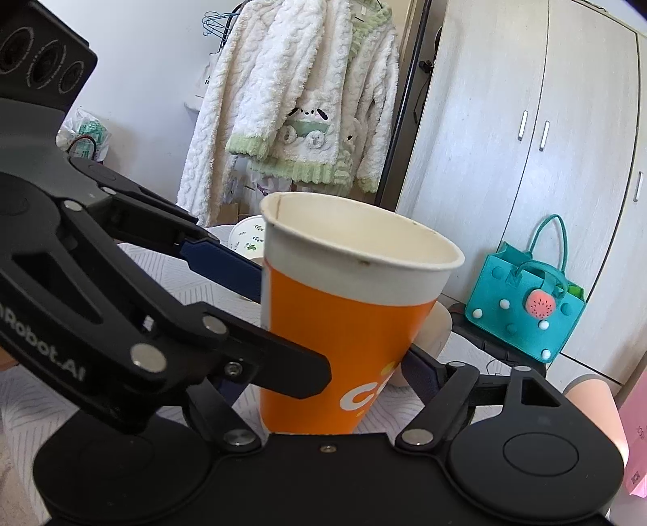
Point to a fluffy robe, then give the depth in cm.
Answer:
(299, 101), 64.9 cm

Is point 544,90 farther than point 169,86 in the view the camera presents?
No

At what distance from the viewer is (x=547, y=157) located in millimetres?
650

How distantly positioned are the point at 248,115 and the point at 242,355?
698 millimetres

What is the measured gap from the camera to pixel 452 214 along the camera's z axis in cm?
86.3

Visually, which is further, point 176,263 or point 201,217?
point 201,217

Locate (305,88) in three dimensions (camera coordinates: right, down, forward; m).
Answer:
(-0.050, -0.479, 0.636)

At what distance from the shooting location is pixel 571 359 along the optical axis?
2.375 feet

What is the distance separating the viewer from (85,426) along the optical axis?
46mm

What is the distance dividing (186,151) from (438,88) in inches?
45.86

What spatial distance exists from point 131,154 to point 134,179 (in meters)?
0.122

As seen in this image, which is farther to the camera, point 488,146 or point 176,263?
point 488,146

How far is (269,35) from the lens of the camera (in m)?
0.550

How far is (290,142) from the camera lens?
27.81 inches

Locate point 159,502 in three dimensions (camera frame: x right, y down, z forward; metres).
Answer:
(-0.028, 0.037, 0.035)

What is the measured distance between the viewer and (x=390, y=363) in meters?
0.118

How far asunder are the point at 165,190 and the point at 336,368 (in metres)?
1.499

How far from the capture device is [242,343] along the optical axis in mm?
78
